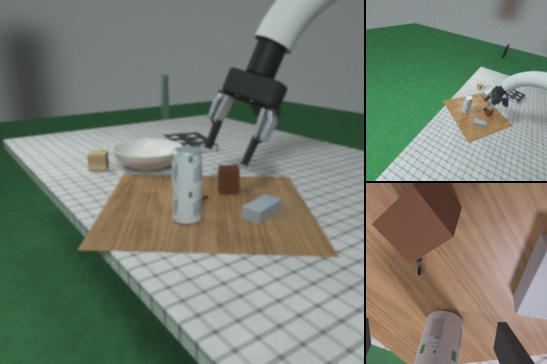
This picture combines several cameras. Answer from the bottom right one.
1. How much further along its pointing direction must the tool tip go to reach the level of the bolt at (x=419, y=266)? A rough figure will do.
10 centimetres
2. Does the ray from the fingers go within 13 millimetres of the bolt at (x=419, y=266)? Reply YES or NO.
NO
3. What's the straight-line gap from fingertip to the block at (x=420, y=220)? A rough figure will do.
8 centimetres
